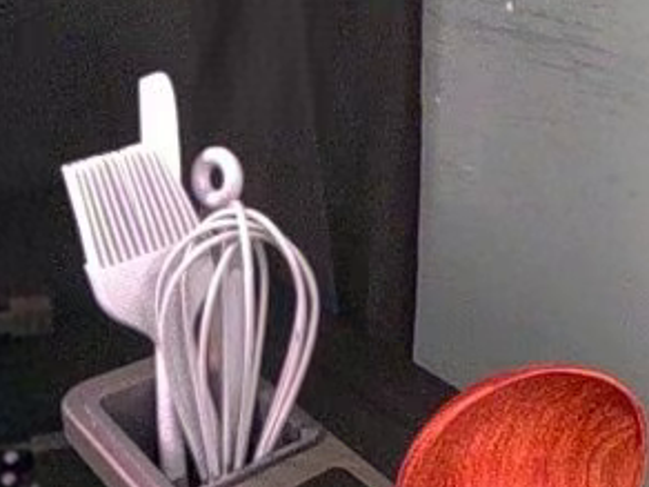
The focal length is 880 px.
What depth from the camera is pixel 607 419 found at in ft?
0.652

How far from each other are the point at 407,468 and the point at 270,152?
0.770 m

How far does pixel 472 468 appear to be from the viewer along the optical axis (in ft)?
0.656

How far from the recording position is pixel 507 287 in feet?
3.027

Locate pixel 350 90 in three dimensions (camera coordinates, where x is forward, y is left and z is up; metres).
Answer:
(0.916, -0.029, 0.159)

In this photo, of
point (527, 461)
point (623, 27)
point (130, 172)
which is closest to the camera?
point (527, 461)

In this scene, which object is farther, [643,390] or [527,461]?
[643,390]

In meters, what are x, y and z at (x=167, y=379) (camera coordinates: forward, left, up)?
(0.281, 0.047, -0.042)

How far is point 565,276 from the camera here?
0.855m

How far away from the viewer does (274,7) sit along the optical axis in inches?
34.30

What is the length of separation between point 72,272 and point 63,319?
82 millimetres

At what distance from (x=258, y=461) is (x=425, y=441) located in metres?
0.094

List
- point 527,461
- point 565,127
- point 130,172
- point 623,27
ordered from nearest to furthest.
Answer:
point 527,461 → point 130,172 → point 623,27 → point 565,127

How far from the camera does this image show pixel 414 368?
23.25 inches

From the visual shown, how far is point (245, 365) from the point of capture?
0.282 meters

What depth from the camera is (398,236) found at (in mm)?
986

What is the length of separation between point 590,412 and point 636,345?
659 mm

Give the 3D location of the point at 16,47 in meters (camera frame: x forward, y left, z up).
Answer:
(0.797, 0.257, 0.167)

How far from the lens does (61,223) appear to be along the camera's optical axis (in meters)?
0.811

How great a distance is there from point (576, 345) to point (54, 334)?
495 millimetres

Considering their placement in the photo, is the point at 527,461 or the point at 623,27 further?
the point at 623,27

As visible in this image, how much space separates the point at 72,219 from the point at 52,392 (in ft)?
0.859
